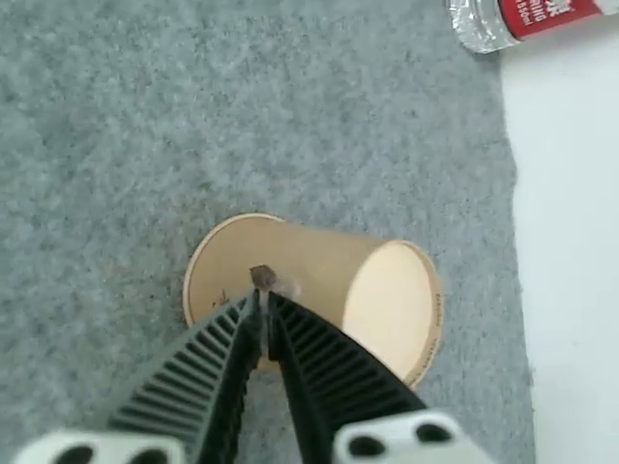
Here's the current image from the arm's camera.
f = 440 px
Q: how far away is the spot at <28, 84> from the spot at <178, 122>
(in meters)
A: 0.053 m
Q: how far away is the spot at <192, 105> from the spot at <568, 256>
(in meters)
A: 0.371 m
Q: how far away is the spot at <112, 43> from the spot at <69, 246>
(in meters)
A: 0.075 m
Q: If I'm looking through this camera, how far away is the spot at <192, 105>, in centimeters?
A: 18.3 cm
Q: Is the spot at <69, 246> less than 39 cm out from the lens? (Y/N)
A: Y
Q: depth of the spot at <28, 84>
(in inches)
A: 5.7 in
